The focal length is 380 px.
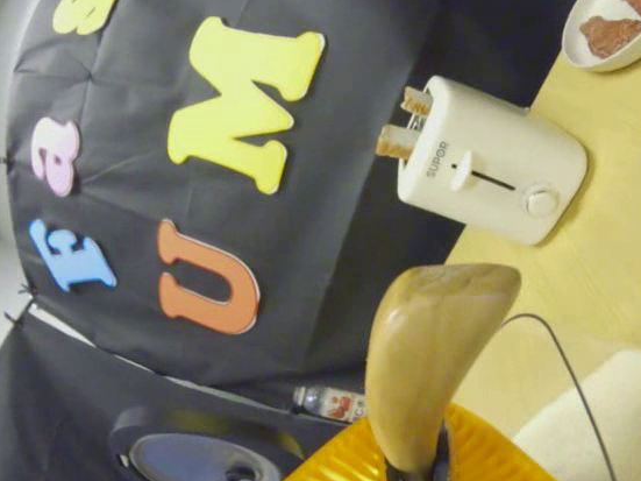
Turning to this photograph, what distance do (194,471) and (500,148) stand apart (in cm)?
52.7

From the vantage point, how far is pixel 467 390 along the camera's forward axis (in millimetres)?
401

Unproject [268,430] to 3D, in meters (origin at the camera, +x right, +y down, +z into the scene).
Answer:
(-0.066, 0.222, 0.348)

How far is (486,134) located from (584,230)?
0.143 m

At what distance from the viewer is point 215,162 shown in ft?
2.474

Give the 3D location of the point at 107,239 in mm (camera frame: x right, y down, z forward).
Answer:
(-591, -11, 906)

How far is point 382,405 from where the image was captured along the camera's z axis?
8.5cm

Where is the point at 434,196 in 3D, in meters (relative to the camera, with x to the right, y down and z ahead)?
(0.102, -0.046, 0.328)

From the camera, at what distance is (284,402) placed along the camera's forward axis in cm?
104.1

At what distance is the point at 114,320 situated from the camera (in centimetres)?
102.6

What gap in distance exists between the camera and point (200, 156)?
29.60 inches

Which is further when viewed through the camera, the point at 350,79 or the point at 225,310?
the point at 225,310

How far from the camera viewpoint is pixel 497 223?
0.329 meters

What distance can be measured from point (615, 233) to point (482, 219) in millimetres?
129

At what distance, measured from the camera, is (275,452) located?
33.9cm

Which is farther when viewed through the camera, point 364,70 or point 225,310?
point 225,310

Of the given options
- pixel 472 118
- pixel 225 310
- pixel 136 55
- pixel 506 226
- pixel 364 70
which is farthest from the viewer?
pixel 225 310

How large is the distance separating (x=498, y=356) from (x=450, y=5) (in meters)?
0.632

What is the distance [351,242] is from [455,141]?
1.553ft

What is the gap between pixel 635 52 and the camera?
0.219 meters

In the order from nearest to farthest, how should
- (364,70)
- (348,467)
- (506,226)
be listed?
(348,467) < (506,226) < (364,70)

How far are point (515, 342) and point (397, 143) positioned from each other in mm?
274

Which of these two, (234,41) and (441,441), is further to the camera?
(234,41)
